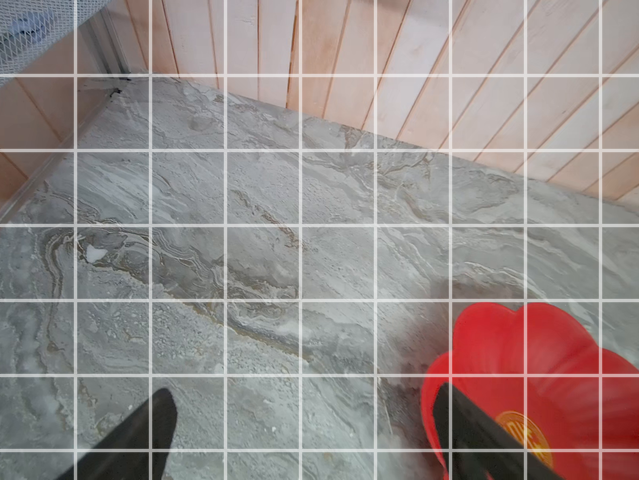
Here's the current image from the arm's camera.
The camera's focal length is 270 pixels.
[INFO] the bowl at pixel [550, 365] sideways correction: 269mm right
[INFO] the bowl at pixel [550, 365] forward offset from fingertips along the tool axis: 140mm
